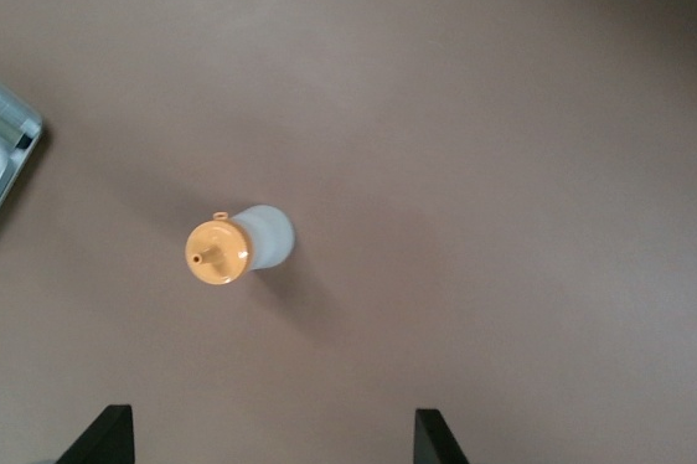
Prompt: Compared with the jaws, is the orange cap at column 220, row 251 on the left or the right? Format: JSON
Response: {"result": "left"}

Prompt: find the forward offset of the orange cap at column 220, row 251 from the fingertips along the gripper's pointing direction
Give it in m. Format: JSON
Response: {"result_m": 0.227}

